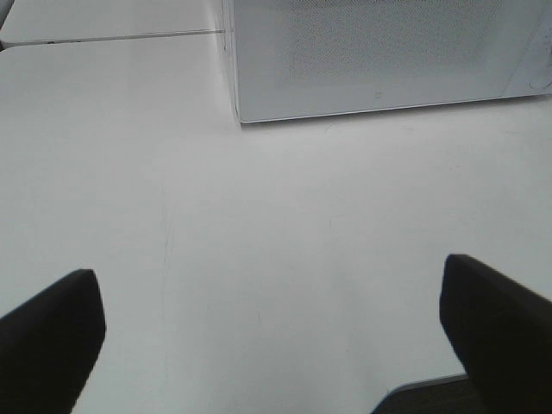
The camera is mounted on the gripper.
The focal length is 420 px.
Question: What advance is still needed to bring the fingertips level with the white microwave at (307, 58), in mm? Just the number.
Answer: 386

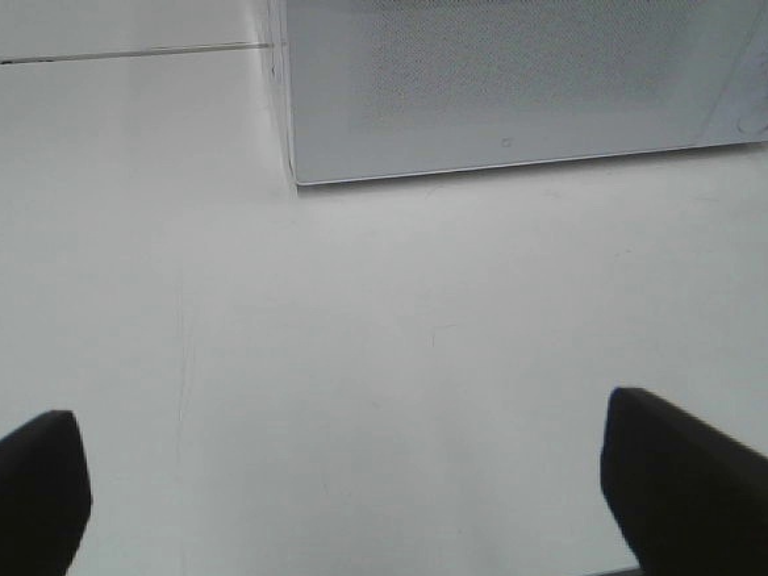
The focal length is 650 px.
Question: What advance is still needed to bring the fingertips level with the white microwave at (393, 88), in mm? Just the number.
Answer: 387

